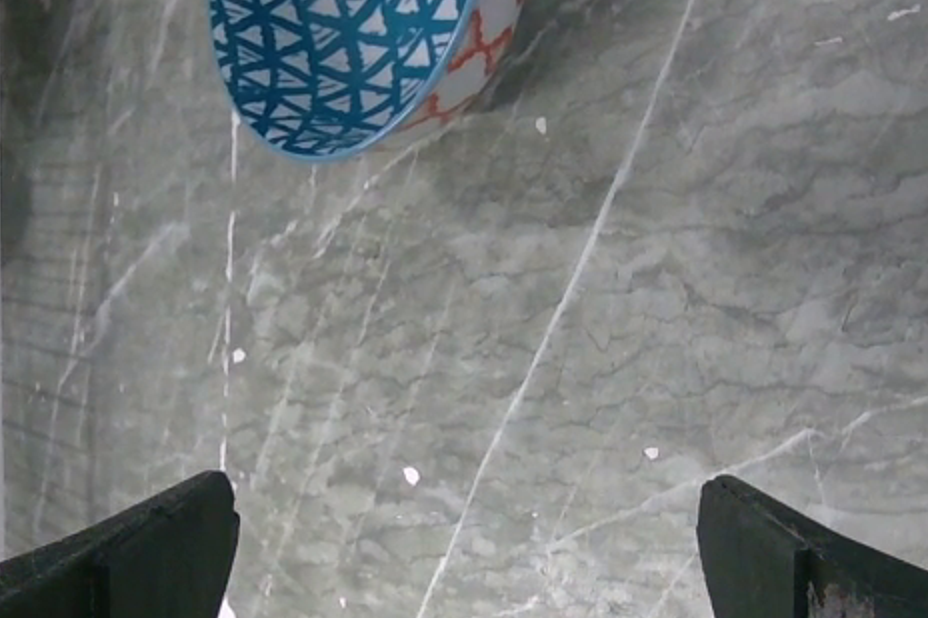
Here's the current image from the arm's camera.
- How far ahead of the fingertips is the blue bowl at (x=341, y=19), measured along the gripper's pointing direction in cm?
- 19.1cm.
- Is the blue bowl at (x=341, y=19) left or right of the gripper, and by how much in cm?
- Left: 5.1cm.
